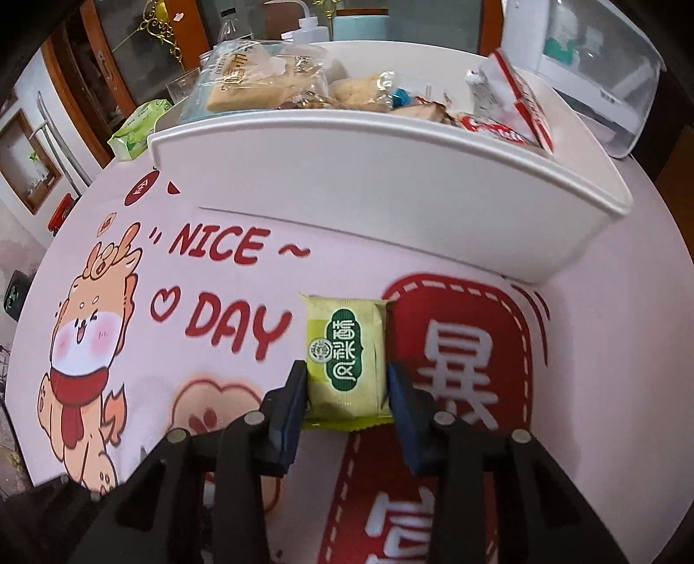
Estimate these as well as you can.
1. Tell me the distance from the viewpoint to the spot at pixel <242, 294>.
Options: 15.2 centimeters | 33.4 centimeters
15.2 centimeters
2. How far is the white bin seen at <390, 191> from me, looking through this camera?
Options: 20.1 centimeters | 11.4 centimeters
11.4 centimeters
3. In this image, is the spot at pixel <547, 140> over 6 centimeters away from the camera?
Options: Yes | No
Yes
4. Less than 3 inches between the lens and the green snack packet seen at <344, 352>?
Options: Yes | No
No
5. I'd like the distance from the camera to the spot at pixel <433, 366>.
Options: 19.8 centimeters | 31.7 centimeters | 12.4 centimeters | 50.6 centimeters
12.4 centimeters
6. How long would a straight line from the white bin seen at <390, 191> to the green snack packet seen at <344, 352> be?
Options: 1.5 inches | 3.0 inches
3.0 inches
